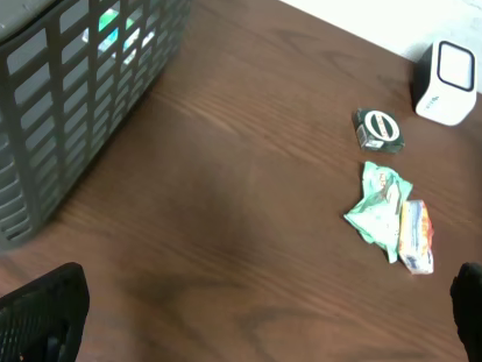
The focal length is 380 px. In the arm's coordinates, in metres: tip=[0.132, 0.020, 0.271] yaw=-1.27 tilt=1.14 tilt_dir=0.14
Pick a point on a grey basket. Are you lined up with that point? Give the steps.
Grey basket: at (25, 71)
Where the gripper would land if it went straight down: below the picture
Error right in the picture ≈ -0.101 m
Error up in the picture ≈ 0.107 m
Picture right, in the arm's axes = (cos(yaw), sin(yaw)) = (cos(-1.27), sin(-1.27)) = (0.296, -0.955)
Picture up, in the arm's axes = (-sin(yaw), cos(yaw)) = (0.955, 0.296)
Move = error right * picture right + error up * picture up = -0.101 * (0.296, -0.955) + 0.107 * (0.955, 0.296) = (0.072, 0.128) m
Goal = tip + move = (0.132, 0.020) + (0.072, 0.128) = (0.204, 0.148) m
Distance to move = sqrt(0.072^2 + 0.128^2) = 0.147 m
Lined up (within 0.02 m)? 0.147 >= 0.02, so no
